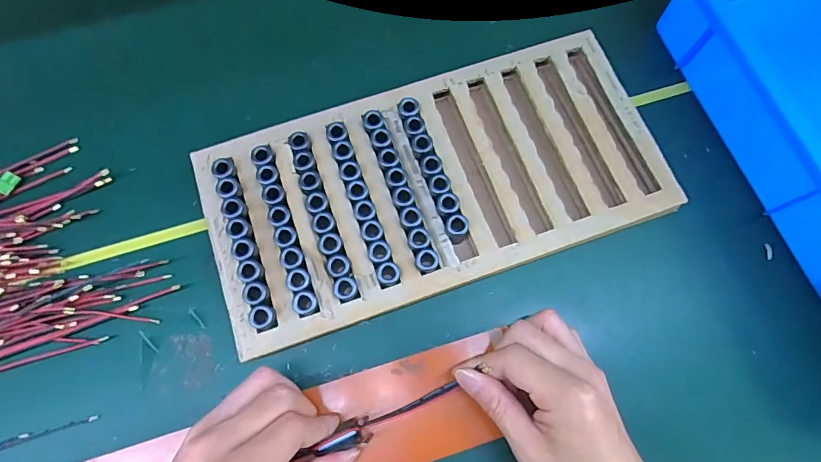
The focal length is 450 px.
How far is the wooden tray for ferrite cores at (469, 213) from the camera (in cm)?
36.8
